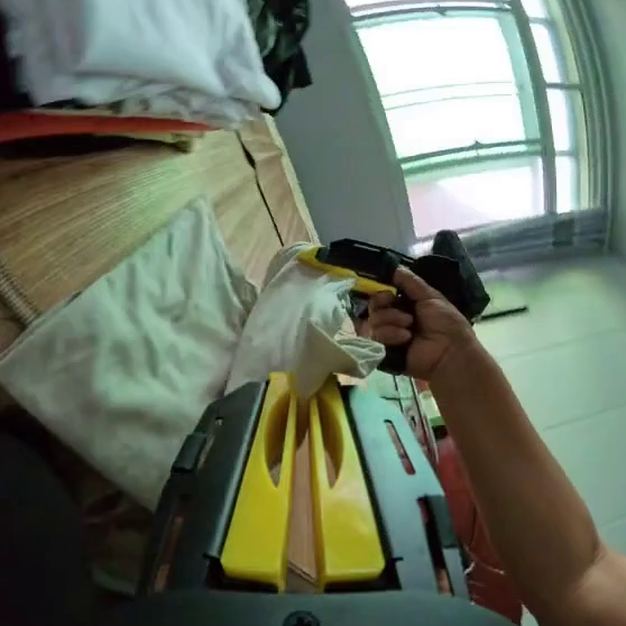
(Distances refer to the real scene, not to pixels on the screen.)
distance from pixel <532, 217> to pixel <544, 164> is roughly 54 cm
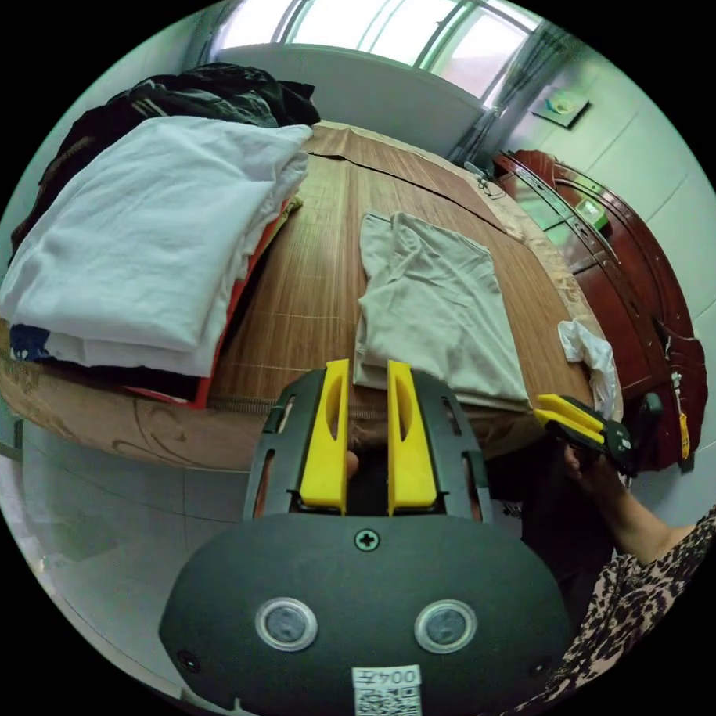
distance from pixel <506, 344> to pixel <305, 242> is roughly 43 cm
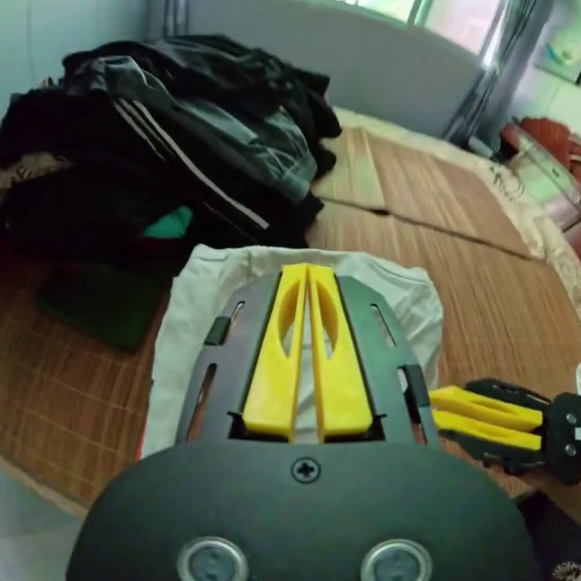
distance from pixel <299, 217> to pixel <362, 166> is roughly 57 cm
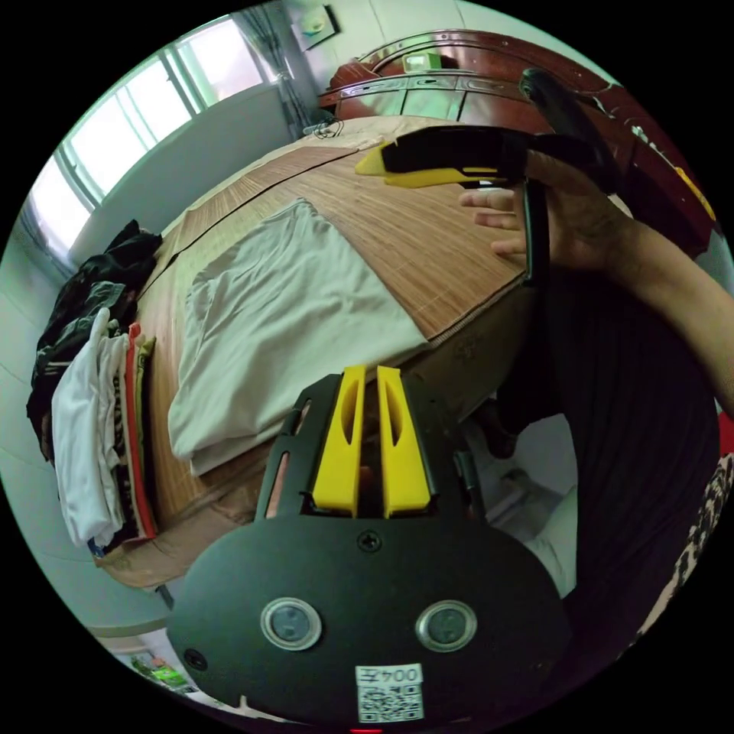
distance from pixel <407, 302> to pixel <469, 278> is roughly 9 cm
